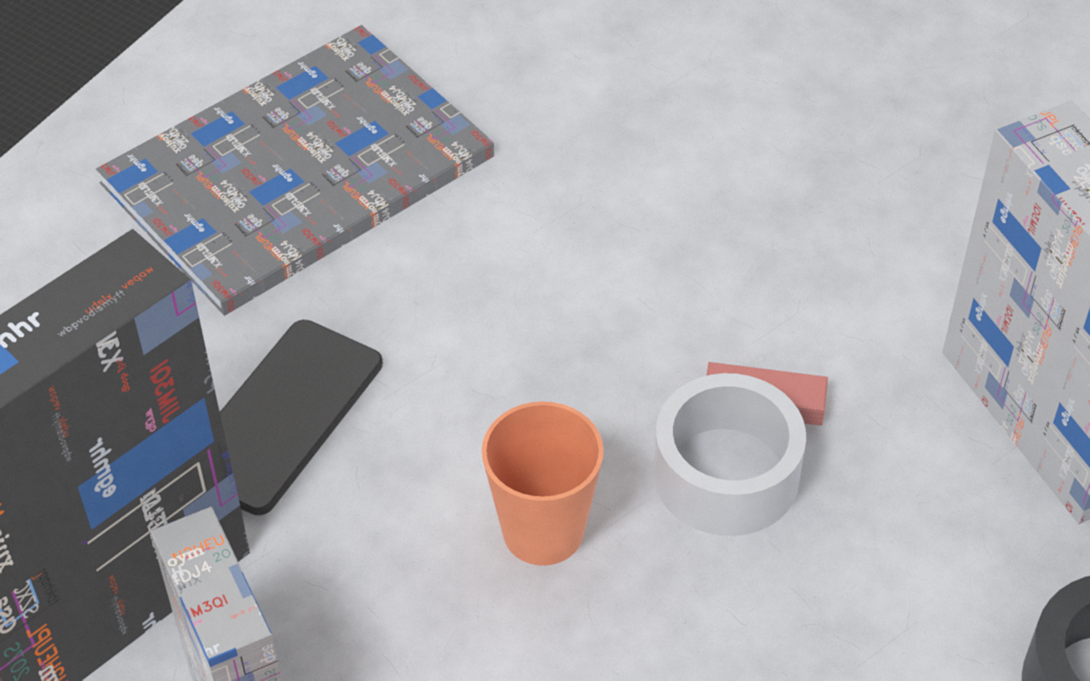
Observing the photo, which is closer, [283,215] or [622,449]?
[622,449]

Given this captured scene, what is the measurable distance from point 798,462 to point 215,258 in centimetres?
45.0

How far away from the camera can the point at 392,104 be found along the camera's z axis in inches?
61.70

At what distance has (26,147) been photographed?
156.2 cm

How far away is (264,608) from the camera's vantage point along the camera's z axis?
1306mm

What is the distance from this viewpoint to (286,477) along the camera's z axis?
4.460 feet

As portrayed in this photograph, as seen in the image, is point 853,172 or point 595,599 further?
point 853,172

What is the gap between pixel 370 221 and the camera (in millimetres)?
1501

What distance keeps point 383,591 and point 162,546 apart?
8.23 inches

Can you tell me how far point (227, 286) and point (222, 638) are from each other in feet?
1.329

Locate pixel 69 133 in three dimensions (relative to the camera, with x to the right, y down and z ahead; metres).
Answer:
(-0.365, -0.159, 1.572)

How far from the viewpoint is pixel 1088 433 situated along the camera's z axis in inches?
50.72

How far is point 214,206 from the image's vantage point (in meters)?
1.502

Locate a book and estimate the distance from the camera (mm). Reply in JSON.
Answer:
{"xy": [294, 167], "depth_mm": 1526}

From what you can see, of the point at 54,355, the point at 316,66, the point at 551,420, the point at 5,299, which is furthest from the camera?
the point at 316,66

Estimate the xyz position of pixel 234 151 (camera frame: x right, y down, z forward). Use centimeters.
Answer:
(-23.3, -14.2, 153.6)

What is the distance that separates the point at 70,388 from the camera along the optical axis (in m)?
1.095

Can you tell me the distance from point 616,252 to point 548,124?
0.458 ft
